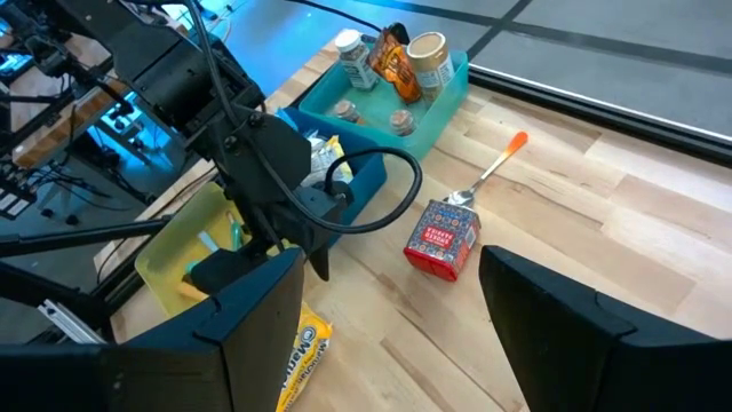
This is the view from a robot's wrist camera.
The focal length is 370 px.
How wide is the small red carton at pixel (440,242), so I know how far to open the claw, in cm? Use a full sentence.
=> The true width of the small red carton at pixel (440,242) is 6.8 cm.
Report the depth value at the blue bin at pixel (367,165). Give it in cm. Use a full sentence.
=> The blue bin at pixel (367,165) sits 52.9 cm from the camera.
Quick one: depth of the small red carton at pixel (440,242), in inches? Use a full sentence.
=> Along the camera's viewing axis, the small red carton at pixel (440,242) is 17.4 in out.
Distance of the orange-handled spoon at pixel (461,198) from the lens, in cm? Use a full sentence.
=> The estimated depth of the orange-handled spoon at pixel (461,198) from the camera is 50.2 cm.
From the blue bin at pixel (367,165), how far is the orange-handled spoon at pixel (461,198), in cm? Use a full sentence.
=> The blue bin at pixel (367,165) and the orange-handled spoon at pixel (461,198) sit about 13.7 cm from each other.
